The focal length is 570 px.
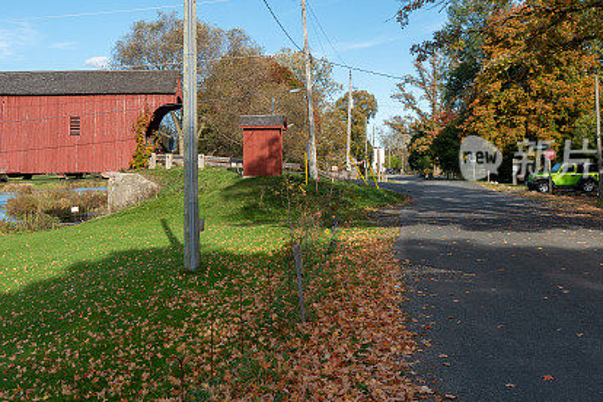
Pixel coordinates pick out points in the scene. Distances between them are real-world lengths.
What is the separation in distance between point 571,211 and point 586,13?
8956 mm

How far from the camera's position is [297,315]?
8.84 metres

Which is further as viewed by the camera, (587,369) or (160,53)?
(160,53)

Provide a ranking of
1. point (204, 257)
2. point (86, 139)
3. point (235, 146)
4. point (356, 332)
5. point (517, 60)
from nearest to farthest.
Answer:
point (356, 332) → point (204, 257) → point (517, 60) → point (86, 139) → point (235, 146)

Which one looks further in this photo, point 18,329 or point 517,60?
point 517,60

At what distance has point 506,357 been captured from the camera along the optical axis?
7.06 m

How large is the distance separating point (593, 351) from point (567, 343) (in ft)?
1.14

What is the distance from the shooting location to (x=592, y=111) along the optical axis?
136 ft

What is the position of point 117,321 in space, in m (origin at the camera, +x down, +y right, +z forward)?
(1.93, -2.99, 8.92)

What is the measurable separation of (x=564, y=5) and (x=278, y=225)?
1078 cm

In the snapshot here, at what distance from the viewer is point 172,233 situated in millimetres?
18856

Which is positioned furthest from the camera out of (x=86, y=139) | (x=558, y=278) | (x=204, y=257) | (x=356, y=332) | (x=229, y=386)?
(x=86, y=139)

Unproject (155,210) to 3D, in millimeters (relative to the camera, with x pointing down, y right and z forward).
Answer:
(431, -6754, 25271)

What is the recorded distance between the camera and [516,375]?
654 cm

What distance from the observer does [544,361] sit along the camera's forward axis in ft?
22.7

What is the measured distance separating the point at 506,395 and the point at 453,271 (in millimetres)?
5896

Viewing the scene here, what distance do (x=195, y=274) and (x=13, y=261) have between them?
7.14 meters

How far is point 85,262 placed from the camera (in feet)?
46.5

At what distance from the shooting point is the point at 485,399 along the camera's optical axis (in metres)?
5.90

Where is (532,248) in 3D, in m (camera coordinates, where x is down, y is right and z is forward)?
(1.03, 5.18, 14.49)

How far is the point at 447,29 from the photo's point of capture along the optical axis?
18523 millimetres

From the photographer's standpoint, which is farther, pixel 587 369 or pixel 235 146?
pixel 235 146

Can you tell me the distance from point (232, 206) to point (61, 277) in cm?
1277
